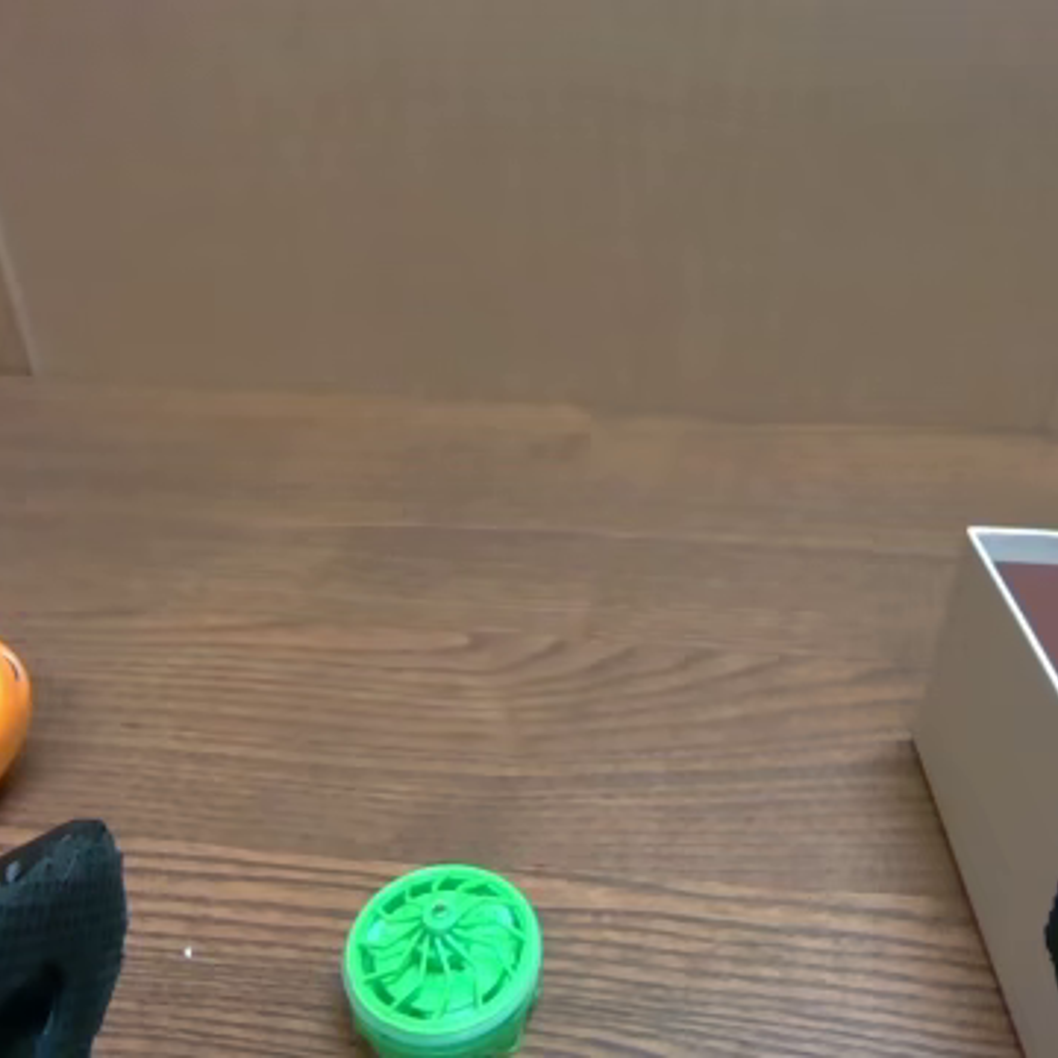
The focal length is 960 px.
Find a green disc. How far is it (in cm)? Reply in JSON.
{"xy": [445, 953], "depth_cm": 24.3}
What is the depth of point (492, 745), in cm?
34.5
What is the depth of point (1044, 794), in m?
0.242
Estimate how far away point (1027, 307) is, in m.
0.558
